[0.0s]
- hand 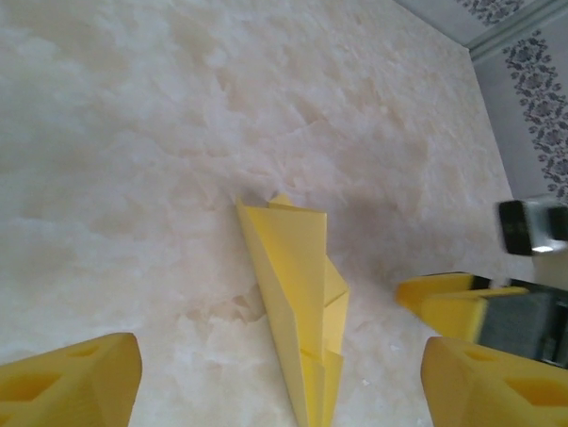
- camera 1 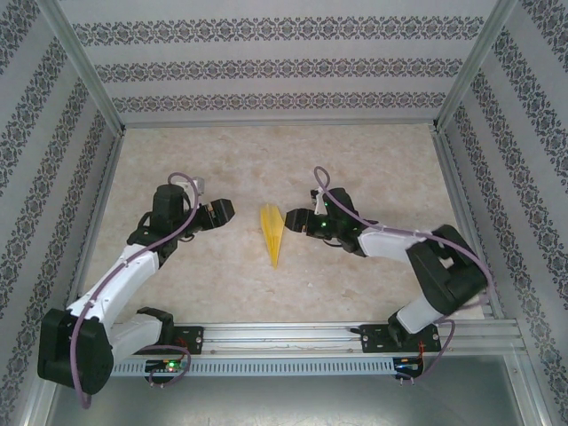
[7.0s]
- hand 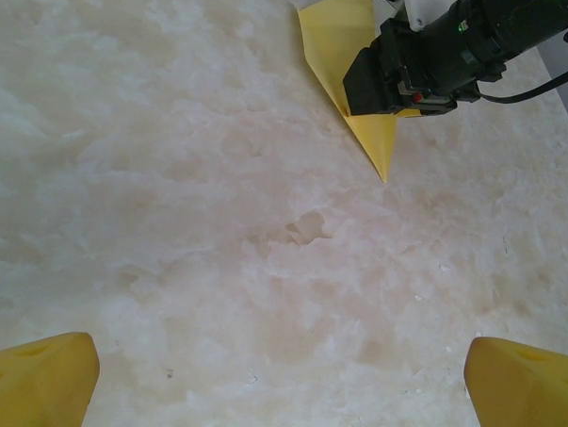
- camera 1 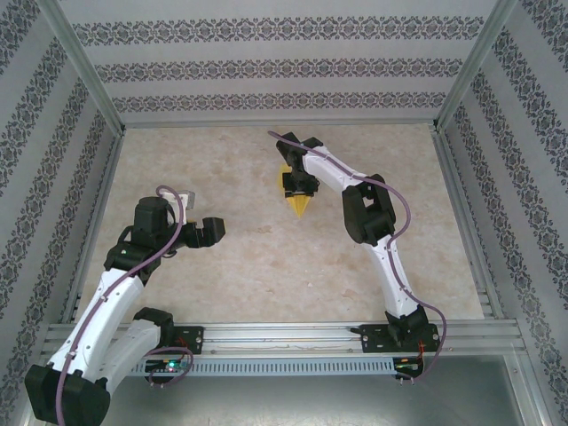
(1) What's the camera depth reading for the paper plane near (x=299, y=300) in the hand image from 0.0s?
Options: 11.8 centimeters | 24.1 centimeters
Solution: 24.1 centimeters
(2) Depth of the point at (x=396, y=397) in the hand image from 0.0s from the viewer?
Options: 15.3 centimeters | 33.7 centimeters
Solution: 33.7 centimeters
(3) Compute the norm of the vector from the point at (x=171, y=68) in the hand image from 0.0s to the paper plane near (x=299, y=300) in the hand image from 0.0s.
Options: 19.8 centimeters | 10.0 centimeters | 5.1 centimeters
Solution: 19.8 centimeters
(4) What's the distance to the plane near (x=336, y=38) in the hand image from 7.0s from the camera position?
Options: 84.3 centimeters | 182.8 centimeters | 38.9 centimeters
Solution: 38.9 centimeters
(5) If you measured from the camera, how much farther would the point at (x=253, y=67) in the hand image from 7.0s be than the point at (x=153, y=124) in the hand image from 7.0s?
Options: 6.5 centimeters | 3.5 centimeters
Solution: 6.5 centimeters
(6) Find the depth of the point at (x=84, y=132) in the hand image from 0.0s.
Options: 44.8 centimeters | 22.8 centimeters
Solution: 22.8 centimeters
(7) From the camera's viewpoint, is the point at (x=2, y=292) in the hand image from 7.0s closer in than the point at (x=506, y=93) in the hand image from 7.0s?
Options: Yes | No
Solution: Yes
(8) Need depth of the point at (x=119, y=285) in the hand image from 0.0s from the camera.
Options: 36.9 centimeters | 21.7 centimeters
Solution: 21.7 centimeters
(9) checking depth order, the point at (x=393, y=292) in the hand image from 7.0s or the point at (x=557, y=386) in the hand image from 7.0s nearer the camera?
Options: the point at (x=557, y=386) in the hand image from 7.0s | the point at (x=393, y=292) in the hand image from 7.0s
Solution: the point at (x=557, y=386) in the hand image from 7.0s
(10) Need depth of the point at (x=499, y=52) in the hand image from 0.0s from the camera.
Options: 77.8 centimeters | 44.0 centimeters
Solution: 77.8 centimeters
